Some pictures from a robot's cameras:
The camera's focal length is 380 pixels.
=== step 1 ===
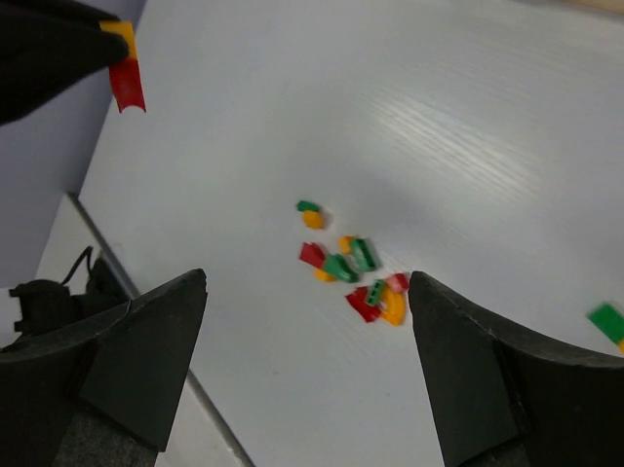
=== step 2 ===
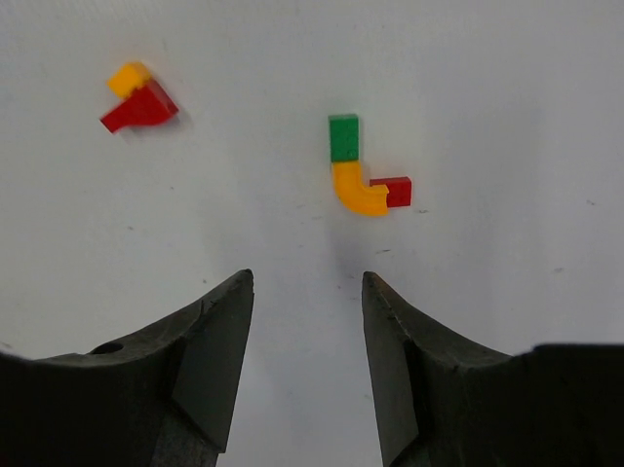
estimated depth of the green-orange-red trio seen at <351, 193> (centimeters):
21.9
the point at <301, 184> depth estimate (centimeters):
23.2
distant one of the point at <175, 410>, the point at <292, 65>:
point at <292, 65>
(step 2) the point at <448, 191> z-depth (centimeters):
24.0
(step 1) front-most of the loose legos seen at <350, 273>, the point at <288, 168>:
loose legos seen at <350, 273>
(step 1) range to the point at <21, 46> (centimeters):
18.5
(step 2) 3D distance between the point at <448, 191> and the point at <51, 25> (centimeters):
23.2
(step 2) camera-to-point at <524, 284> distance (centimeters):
28.1
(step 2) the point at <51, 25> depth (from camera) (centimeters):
18.4
